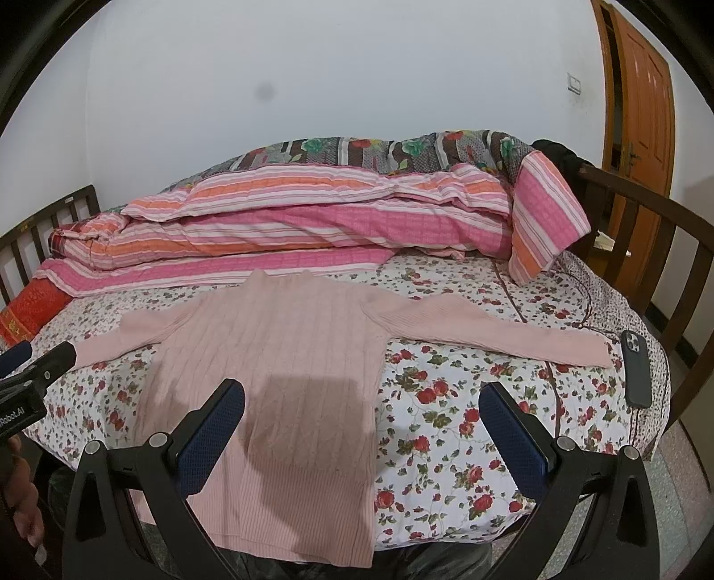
Q: Tell me the distance from the viewpoint to the point at column 288, row 93.
A: 63.6 cm.
Q: So which is further, the point at column 299, row 420 or the point at column 457, row 283?
A: The point at column 457, row 283.
Q: Tell me: the point at column 532, row 376 or the point at column 184, row 349, which is nearer the camera?
A: The point at column 532, row 376.
Q: For this image, determine the depth of the point at column 450, row 453.
A: 26.0 cm.
Q: What is the Euclidean distance between the point at column 450, row 453 and the point at column 457, row 283?
A: 36.7 cm.
Q: How far away does the point at column 148, row 412 sit from the point where this was shot?
A: 26.6 cm.
Q: Any idea how far the point at column 299, row 420 is from the point at column 288, row 93?
A: 86.4 cm.
